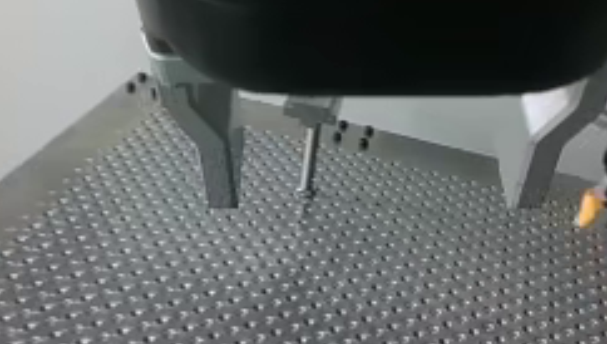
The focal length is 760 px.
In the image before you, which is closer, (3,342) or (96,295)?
(3,342)

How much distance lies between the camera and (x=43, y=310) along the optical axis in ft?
1.804

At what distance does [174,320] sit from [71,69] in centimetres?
104.3

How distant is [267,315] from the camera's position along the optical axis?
1.876 ft

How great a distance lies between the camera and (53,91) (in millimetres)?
1525

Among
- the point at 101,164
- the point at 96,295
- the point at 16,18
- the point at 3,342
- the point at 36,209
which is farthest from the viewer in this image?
the point at 16,18

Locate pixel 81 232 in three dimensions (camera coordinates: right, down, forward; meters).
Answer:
(-0.181, 0.049, 0.629)

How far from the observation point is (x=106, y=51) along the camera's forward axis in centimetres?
144.0

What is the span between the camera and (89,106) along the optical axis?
1.521 m

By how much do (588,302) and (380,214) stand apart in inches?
7.57

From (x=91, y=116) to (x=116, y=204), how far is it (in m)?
0.159

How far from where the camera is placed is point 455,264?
0.651 m

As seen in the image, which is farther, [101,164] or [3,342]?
[101,164]

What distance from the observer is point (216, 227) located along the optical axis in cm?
65.5

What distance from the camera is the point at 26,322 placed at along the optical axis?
1.761ft

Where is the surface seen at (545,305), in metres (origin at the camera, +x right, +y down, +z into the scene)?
(0.196, 0.108, 0.619)

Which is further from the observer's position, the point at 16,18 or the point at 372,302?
the point at 16,18

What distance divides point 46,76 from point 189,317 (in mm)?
1082

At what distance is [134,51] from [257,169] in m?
0.767

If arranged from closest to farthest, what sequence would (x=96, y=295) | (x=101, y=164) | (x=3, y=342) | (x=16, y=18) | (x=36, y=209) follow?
(x=3, y=342), (x=96, y=295), (x=36, y=209), (x=101, y=164), (x=16, y=18)

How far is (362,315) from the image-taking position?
58.4 centimetres

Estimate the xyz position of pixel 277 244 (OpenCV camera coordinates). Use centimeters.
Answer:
(-2.2, 6.1, 64.5)

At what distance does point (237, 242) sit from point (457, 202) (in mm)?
227
